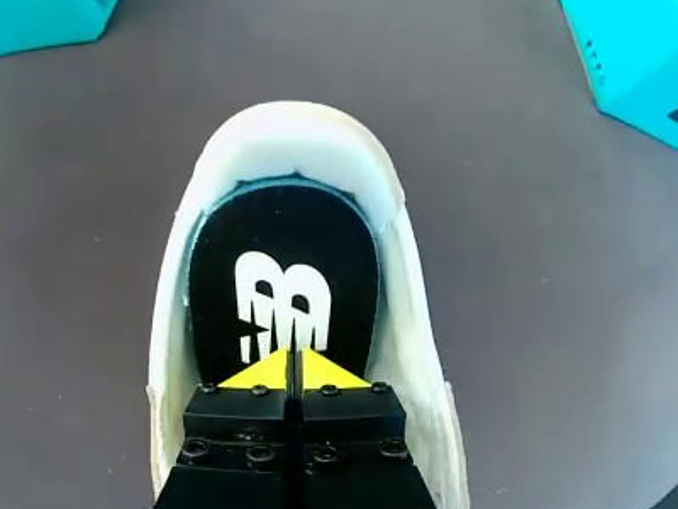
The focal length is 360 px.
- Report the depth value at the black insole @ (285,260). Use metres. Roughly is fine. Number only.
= 0.10
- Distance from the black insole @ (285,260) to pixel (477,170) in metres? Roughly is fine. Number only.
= 0.16
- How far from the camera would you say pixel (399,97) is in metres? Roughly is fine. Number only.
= 0.21
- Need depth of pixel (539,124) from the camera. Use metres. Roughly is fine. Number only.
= 0.23
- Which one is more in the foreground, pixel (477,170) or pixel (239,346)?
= pixel (239,346)
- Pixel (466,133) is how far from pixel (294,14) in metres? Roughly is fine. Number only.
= 0.14
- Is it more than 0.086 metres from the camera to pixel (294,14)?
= Yes
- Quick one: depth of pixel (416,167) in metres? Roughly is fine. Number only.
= 0.20
